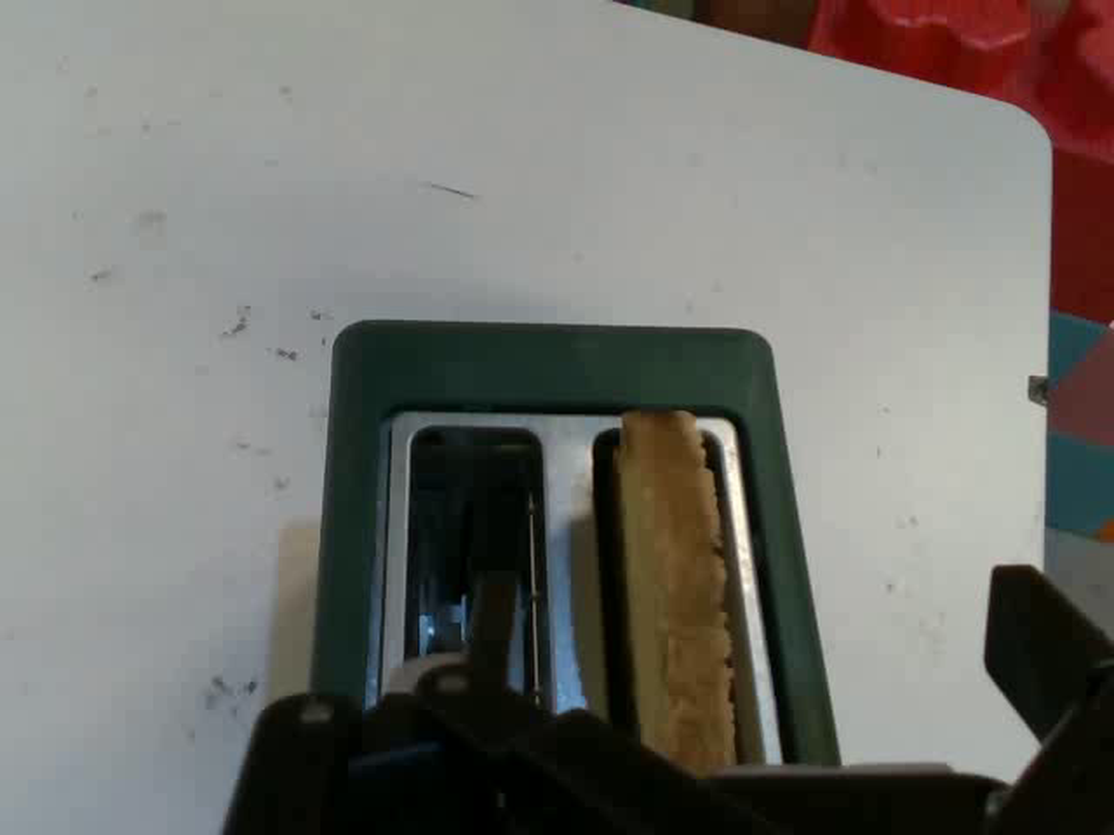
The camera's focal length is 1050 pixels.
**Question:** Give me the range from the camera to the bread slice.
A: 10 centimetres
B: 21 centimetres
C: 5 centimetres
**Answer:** B

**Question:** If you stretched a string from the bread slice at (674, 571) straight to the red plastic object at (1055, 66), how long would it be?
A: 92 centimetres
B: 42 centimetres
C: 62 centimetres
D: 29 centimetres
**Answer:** C

